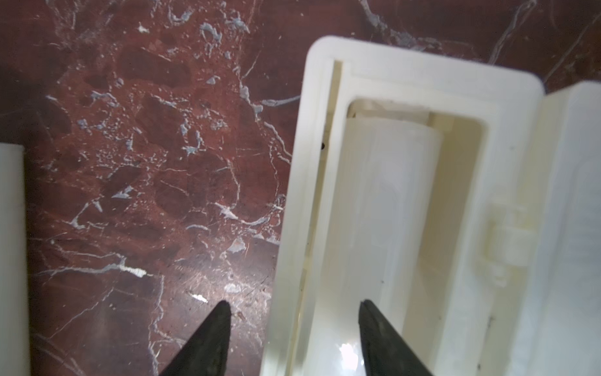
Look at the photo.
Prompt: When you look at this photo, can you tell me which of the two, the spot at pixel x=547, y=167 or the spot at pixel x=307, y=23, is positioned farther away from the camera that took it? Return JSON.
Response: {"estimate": "spot at pixel x=307, y=23"}

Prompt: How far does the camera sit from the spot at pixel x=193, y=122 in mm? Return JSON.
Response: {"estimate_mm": 158}

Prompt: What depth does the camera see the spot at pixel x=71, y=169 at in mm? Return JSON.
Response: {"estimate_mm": 158}

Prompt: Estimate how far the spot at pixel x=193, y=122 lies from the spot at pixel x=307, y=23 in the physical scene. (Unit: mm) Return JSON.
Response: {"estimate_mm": 105}

